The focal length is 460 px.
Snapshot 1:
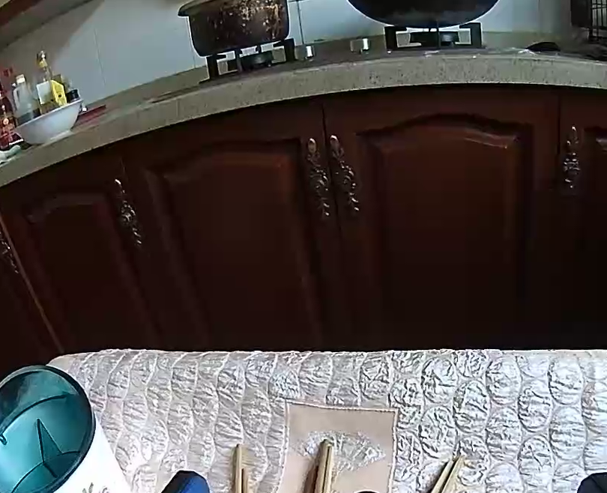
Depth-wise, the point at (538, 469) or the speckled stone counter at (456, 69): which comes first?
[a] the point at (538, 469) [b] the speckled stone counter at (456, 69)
a
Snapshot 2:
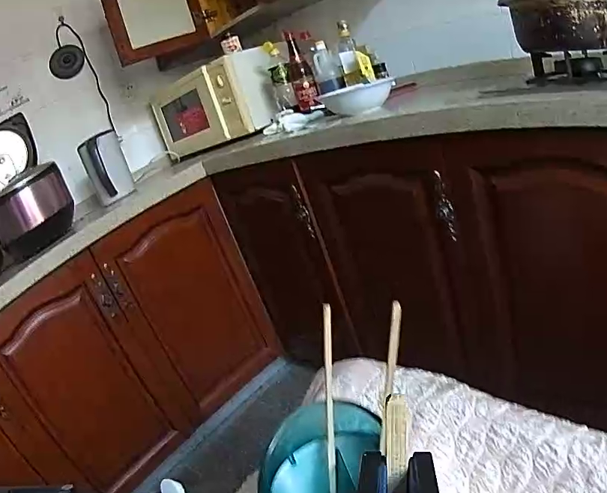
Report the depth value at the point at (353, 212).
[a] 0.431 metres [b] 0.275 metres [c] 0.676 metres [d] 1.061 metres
d
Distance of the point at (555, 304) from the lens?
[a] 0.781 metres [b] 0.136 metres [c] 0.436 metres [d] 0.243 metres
a
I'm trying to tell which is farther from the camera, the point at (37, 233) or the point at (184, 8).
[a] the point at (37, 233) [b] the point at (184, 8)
b
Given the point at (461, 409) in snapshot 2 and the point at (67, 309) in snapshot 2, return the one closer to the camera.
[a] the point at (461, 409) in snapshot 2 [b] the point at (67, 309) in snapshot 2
a
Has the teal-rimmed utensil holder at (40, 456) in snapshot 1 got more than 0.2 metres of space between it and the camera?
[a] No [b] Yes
b
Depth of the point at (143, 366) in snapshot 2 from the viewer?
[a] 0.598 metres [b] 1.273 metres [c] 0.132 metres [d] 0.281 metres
b
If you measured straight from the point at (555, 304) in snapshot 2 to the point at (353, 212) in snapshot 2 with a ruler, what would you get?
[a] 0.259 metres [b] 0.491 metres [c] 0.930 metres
b
